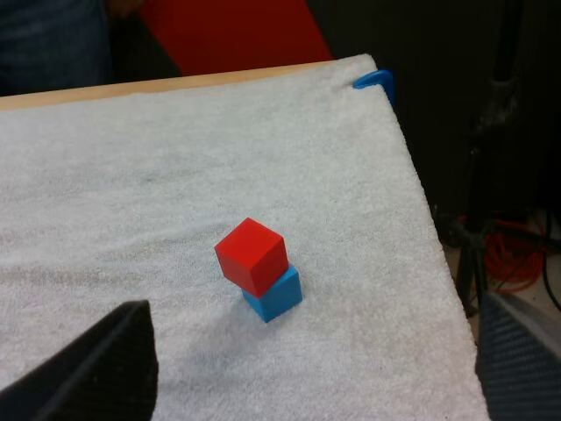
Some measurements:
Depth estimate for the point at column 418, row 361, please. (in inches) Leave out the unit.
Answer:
15.8
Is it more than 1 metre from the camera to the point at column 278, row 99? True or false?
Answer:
False
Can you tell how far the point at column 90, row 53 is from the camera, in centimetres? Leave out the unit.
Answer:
83.4
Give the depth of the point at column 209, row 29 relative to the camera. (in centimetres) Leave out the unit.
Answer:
97.5
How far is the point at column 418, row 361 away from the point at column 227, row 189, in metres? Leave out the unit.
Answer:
0.268
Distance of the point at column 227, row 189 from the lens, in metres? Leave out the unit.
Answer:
0.564
